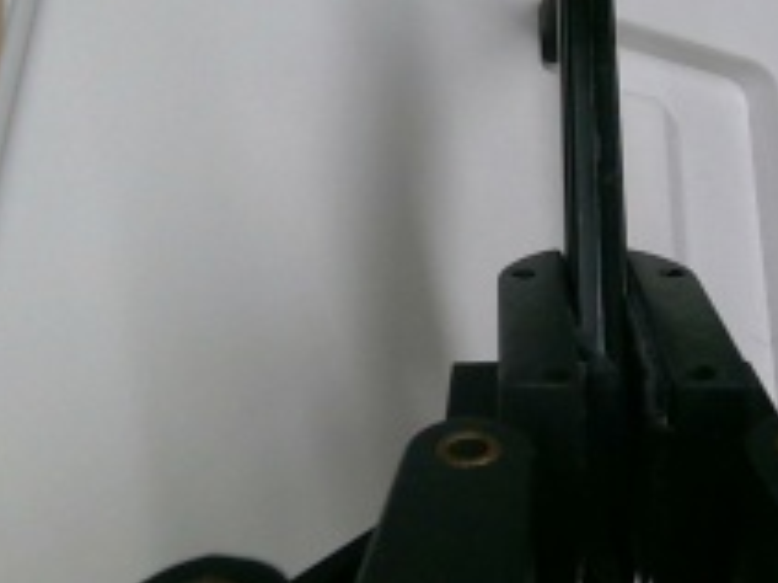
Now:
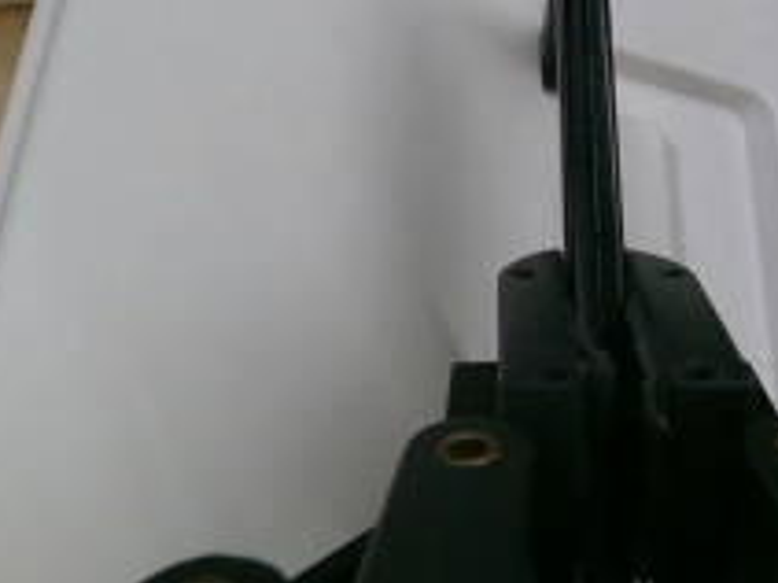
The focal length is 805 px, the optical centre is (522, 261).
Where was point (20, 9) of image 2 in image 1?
hidden
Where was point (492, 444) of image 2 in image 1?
on the gripper
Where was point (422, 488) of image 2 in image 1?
on the gripper
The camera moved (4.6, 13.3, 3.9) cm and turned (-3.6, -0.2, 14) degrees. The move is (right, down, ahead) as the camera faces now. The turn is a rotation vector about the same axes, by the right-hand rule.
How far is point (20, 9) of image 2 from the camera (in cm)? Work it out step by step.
In image 1: hidden, so can't triangulate
Depth by eye ≈ 26.2 cm
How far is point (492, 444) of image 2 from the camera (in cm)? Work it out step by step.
In image 1: it moves with the camera, so can't triangulate
Depth by eye ≈ 7.1 cm
